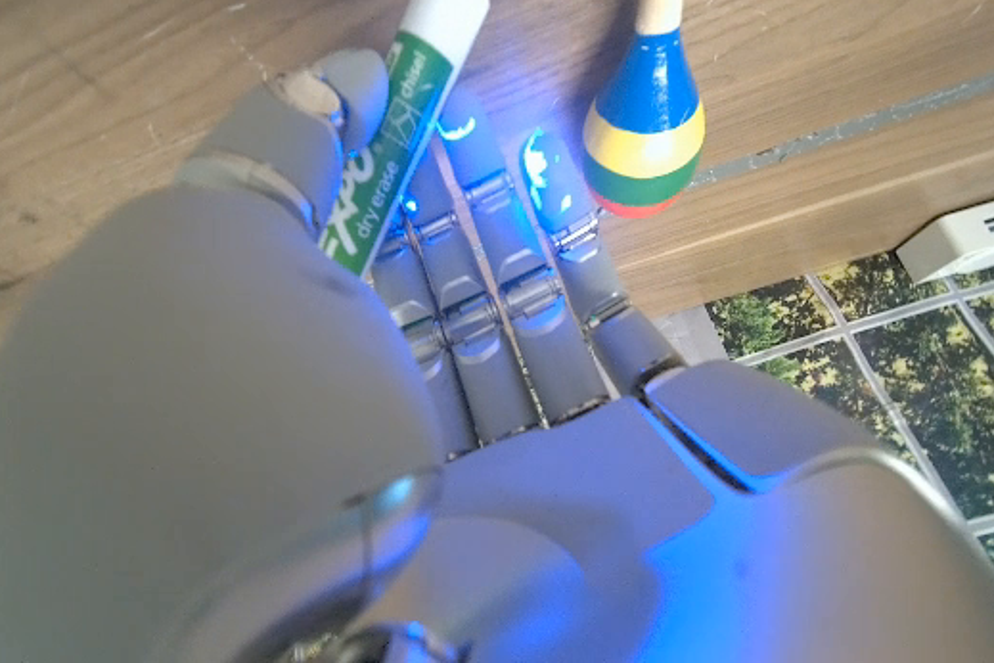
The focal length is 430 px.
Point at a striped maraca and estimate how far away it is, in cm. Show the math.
Position in the image: (644, 106)
Edges: (596, 95), (698, 95)
Apparent size = 698 - 596 = 102 px
Real size ~ 4.2 cm
Distance = focal length * real size / apparent size = 430 * 4.2 / 102 = 17.7 cm
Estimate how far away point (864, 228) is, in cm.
43.1
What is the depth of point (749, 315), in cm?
51.1
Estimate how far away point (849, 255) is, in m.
0.48
